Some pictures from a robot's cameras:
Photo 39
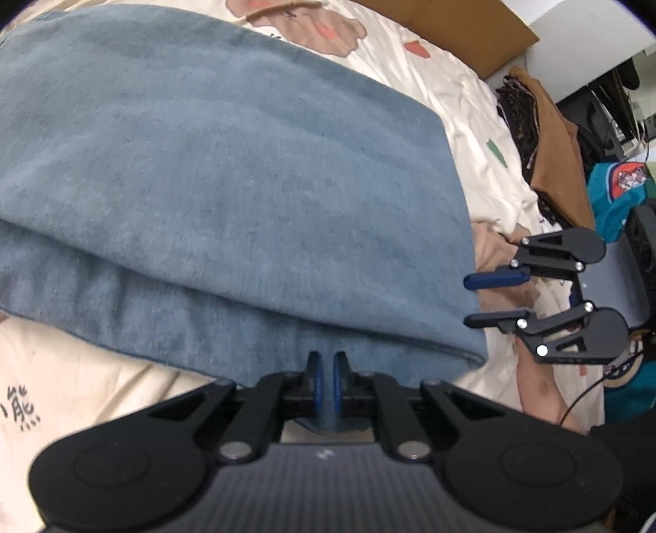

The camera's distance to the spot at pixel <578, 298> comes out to 18.8cm.
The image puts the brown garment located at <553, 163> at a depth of 38.3cm.
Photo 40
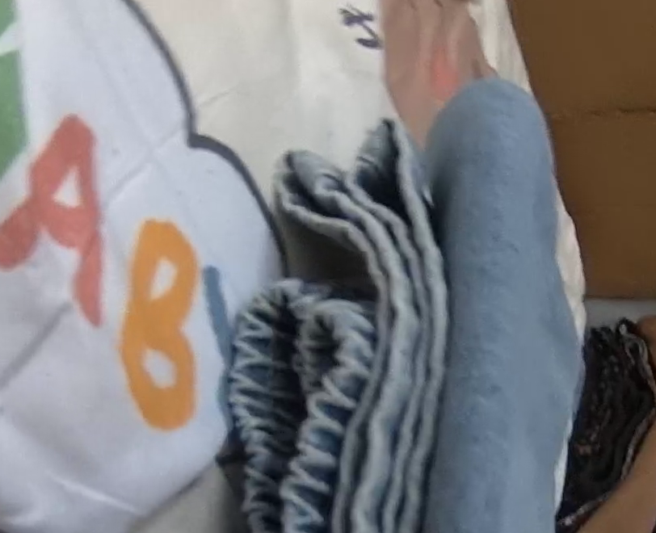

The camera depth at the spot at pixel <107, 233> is 11.7cm.
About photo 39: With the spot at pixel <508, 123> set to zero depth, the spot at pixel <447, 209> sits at -21.2cm.
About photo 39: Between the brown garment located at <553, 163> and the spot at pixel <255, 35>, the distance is 49.9cm.
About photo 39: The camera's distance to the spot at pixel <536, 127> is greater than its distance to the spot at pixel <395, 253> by 18.0cm.
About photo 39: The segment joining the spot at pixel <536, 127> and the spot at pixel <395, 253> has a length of 46.4cm.
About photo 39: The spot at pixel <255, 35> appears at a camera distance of 20.2cm.
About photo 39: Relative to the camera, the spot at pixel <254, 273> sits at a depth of 15.6cm.
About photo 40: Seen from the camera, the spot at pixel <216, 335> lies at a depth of 14.3cm.
